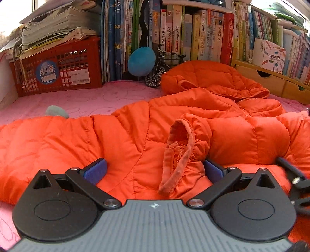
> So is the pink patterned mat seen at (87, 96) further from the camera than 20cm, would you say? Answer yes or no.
Yes
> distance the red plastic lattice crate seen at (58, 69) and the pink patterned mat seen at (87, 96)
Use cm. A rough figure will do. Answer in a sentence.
The direct distance between the red plastic lattice crate seen at (58, 69) and the pink patterned mat seen at (87, 96) works out to 15cm.
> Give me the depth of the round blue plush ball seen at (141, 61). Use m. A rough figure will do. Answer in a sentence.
The depth of the round blue plush ball seen at (141, 61) is 0.32m.
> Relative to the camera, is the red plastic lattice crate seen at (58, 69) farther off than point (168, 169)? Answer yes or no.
Yes
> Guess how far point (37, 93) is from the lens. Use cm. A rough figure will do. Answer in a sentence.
From where the picture was taken, point (37, 93) is about 35cm away.
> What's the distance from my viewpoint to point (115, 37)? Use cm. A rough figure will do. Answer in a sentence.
The depth of point (115, 37) is 30cm.
